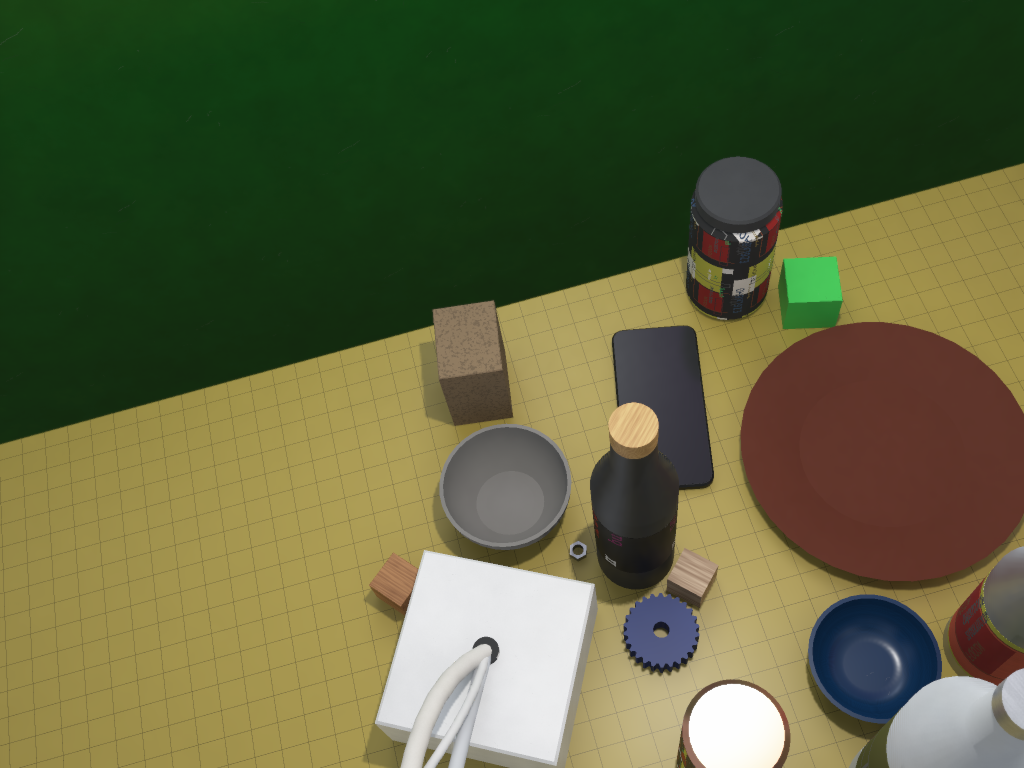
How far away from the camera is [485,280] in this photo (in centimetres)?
142.7

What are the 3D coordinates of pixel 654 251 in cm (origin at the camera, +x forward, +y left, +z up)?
(146.8, -18.7, 17.4)

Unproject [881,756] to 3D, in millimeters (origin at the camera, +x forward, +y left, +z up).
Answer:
(661, -219, -220)

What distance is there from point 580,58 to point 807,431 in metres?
0.464

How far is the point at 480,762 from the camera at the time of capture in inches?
32.03

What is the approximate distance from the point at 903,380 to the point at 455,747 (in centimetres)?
47.4

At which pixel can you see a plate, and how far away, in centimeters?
[886,451], 88.9 centimeters

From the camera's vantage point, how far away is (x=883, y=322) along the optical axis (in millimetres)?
927

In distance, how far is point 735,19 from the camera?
1.139 meters

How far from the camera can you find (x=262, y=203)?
3.926ft

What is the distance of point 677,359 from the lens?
0.942 m

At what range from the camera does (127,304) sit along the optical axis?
1.286 metres

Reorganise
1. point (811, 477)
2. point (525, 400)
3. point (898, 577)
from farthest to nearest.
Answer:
point (525, 400)
point (811, 477)
point (898, 577)

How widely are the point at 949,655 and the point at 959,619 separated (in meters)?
0.043

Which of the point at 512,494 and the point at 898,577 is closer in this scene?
the point at 898,577

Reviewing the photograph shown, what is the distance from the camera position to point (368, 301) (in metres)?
1.402

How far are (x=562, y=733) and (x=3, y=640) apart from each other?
1.523ft

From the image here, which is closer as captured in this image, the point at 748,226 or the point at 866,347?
the point at 748,226
